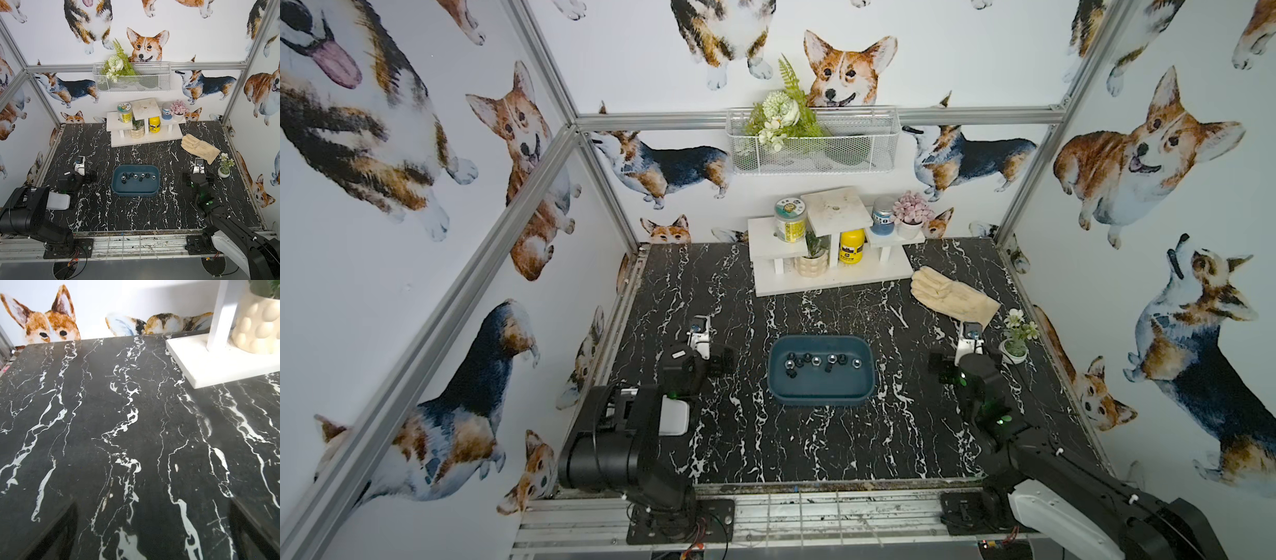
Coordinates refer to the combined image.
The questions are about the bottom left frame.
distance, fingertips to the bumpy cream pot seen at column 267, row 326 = 31.8 cm
